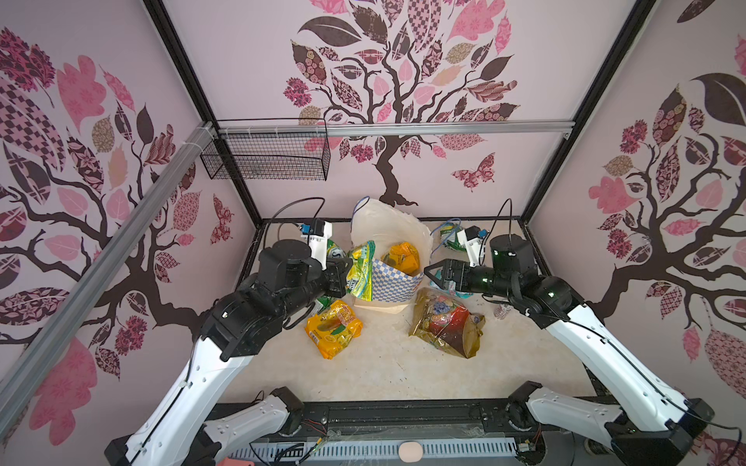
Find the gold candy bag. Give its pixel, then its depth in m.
(439, 318), 0.877 m
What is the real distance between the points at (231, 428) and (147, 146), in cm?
66.7
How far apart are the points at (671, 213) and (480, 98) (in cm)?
58.1
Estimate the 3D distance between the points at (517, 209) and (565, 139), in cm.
36.6
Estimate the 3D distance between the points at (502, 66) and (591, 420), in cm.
88.9
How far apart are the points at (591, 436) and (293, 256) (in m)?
0.617
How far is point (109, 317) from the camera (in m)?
0.594
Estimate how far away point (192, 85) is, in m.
0.810
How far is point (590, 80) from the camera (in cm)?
84.1
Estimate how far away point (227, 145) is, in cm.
97.3
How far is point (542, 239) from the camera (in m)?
1.184
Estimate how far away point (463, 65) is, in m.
0.812
